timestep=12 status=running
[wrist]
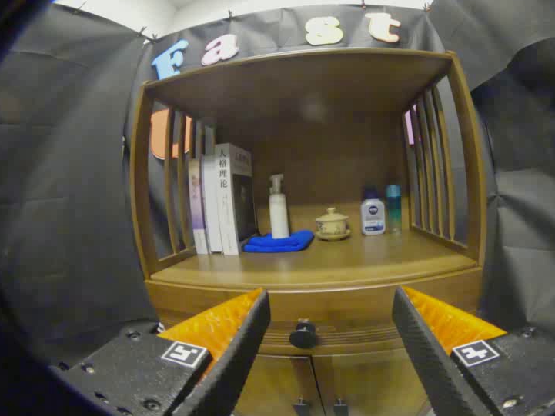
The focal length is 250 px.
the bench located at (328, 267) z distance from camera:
39.6 centimeters
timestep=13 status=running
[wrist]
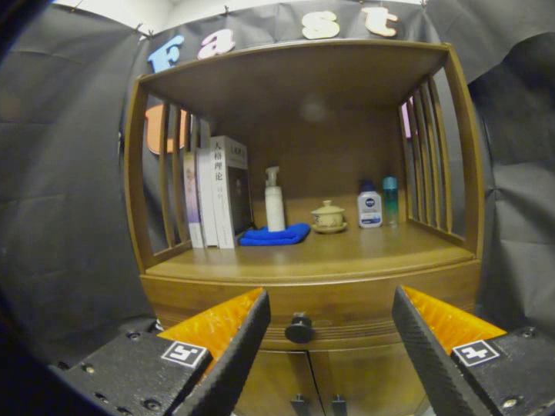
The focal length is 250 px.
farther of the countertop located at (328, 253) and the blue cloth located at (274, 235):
The blue cloth
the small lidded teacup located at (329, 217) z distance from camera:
57.2 centimeters
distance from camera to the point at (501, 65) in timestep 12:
44.4 centimeters
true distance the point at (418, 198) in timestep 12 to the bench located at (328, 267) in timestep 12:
34.5 centimeters
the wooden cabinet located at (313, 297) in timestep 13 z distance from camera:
31.2 centimeters
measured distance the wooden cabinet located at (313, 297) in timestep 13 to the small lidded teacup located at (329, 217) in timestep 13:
29.5 centimeters
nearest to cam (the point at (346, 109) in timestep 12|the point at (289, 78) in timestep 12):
The point at (289, 78) in timestep 12
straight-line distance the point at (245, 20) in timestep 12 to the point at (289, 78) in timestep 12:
115.2 centimeters
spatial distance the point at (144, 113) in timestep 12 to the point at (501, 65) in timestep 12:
109.2 centimeters
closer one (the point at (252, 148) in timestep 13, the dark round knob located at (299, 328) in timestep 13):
The dark round knob located at (299, 328) in timestep 13
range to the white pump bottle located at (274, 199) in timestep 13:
62.6 centimeters
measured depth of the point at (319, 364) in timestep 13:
31.1 centimeters
